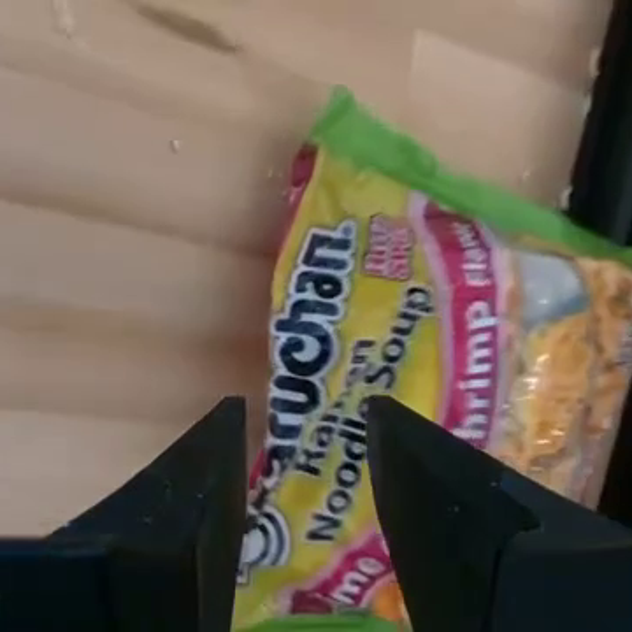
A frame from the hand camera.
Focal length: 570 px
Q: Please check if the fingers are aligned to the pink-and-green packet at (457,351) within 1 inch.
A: no
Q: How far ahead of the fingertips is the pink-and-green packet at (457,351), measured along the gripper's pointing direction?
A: 45 millimeters
